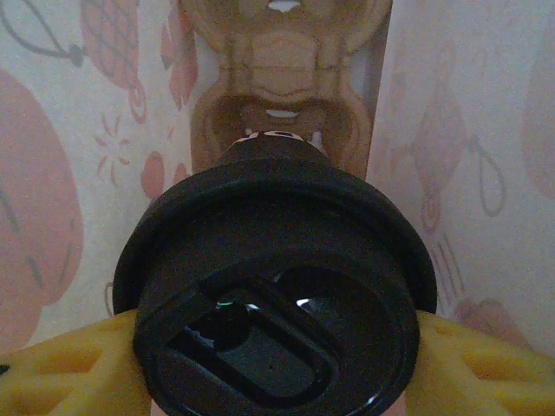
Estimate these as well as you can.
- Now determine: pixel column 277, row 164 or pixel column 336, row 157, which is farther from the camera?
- That's pixel column 336, row 157.
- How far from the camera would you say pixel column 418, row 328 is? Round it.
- It's about 8 cm away.
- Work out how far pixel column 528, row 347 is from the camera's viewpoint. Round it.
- Somewhere near 8 cm.
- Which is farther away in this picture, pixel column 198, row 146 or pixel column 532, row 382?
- Pixel column 198, row 146 is farther.
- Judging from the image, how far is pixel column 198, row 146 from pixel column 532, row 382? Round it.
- Around 19 cm, point to point.
